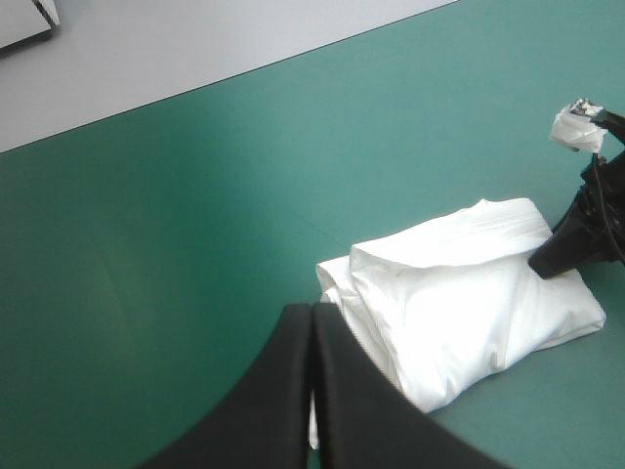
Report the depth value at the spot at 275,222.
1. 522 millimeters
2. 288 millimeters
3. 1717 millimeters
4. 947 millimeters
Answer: 1. 522 millimeters
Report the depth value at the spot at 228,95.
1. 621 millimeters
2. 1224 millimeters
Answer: 1. 621 millimeters
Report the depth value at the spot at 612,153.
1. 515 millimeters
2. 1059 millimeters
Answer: 1. 515 millimeters
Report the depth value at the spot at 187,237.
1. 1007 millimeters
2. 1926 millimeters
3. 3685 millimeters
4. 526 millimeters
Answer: 4. 526 millimeters
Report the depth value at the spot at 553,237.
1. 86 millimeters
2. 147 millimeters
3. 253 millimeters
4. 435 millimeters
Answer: 4. 435 millimeters
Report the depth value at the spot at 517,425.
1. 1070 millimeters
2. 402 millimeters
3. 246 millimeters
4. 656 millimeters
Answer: 2. 402 millimeters
